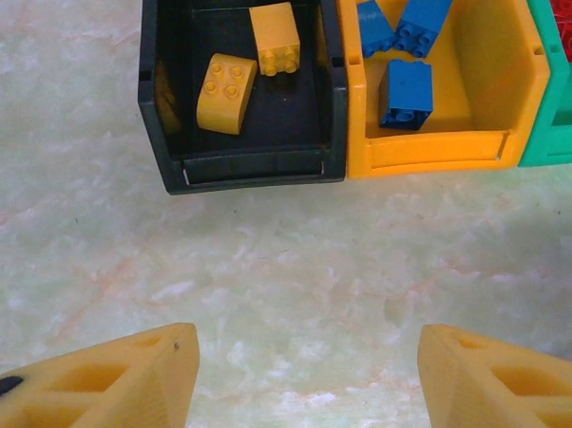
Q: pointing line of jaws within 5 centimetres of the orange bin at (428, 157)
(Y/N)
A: N
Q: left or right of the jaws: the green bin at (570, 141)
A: right
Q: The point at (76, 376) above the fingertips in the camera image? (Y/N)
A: N
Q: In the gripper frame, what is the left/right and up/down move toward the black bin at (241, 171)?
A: left by 4.5 centimetres, then down by 2.9 centimetres
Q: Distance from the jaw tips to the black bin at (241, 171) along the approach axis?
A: 15.5 centimetres
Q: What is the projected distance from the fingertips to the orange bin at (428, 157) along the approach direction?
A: 16.6 centimetres
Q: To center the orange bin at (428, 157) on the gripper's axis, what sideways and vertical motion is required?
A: right by 7.9 centimetres, then down by 2.3 centimetres
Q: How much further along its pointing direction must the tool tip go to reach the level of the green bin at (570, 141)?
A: 17.5 centimetres
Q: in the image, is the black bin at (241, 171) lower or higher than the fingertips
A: higher
